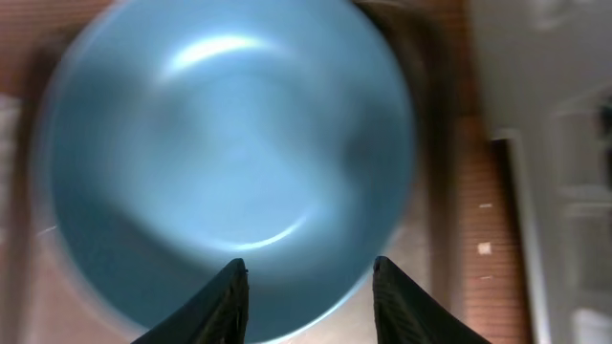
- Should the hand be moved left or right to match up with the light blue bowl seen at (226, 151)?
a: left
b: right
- a
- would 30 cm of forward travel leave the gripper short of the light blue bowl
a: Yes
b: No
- b
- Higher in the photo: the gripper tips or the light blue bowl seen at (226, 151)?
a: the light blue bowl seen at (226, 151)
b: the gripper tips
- a
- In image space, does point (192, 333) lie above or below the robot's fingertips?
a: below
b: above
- a
